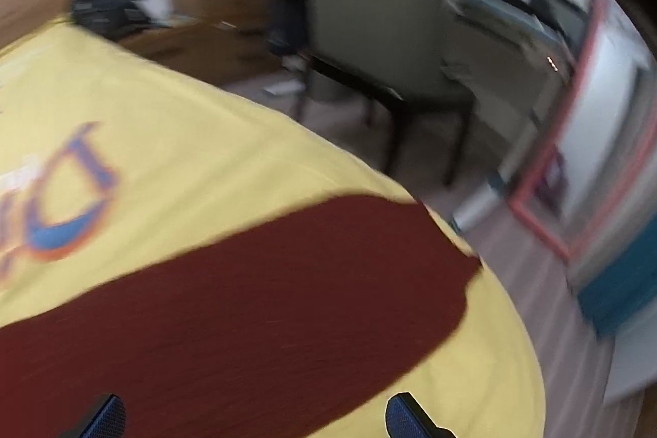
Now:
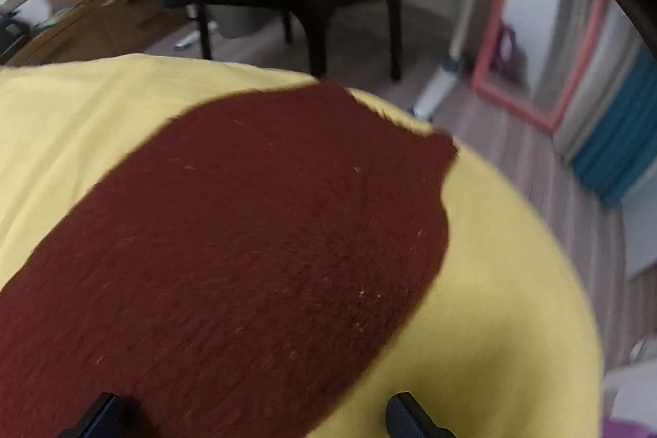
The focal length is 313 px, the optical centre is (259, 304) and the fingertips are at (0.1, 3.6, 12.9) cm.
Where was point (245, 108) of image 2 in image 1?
[371, 207]
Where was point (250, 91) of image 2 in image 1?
[378, 195]
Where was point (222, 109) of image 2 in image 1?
[358, 202]
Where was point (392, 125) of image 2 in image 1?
[450, 243]
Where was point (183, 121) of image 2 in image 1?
[336, 202]
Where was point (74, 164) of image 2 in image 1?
[246, 191]
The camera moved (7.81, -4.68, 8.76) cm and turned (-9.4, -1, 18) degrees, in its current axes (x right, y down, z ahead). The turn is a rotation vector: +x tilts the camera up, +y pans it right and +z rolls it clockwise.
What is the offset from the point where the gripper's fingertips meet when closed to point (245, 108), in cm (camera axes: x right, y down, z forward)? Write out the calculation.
Match in image 1: (371, 207)
Lens distortion: too large to triangulate
Depth ≈ 15.9 cm
Right of the camera ≈ -0.9 cm
Down from the camera ≈ -11.6 cm
From the fingertips = (right, down, depth) − fingertips = (-0.9, -11.6, 15.9) − (0.1, 3.6, 12.9) = (-1.0, -15.2, 3.0) cm
Would the fingertips close on that exact spot? no
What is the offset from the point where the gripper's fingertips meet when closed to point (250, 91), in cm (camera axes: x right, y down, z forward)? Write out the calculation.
Match in image 1: (378, 195)
Lens distortion: too large to triangulate
Depth ≈ 16.6 cm
Right of the camera ≈ -0.6 cm
Down from the camera ≈ -13.6 cm
From the fingertips = (right, down, depth) − fingertips = (-0.6, -13.6, 16.6) − (0.1, 3.6, 12.9) = (-0.7, -17.2, 3.7) cm
Would the fingertips close on that exact spot? no
